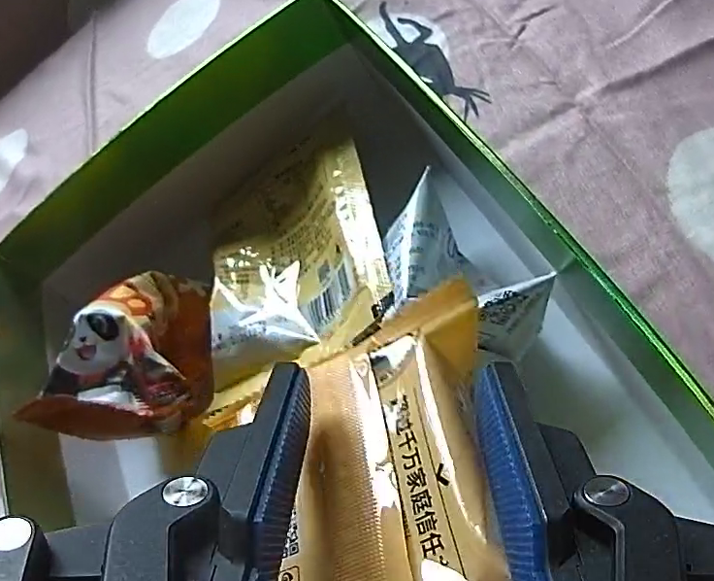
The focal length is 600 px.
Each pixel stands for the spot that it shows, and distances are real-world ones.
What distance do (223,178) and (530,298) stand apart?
0.544 ft

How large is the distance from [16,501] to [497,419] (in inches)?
6.90

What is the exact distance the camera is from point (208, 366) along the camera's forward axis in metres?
0.22

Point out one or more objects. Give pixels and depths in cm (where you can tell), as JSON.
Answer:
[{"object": "orange biscuit packet", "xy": [425, 455]}, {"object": "green box", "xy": [583, 267], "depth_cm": 13.2}]

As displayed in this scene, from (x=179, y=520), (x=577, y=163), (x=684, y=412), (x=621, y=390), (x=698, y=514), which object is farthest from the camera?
(x=577, y=163)

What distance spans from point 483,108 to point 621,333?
0.15m

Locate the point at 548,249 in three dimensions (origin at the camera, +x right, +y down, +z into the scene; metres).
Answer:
(0.052, -0.011, 0.156)

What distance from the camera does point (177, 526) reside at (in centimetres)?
7.5

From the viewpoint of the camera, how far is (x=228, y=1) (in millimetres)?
378

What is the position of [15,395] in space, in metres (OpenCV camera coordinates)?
(-0.138, 0.046, 0.213)

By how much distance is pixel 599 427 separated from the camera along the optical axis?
0.18 m

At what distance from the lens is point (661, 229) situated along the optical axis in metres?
0.20

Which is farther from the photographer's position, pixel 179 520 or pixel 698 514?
pixel 698 514

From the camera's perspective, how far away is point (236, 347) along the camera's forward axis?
21.6cm

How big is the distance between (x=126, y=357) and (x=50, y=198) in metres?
0.09

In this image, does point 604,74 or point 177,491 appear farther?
point 604,74

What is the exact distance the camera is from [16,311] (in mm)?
244

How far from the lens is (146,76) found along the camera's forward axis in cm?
38.4
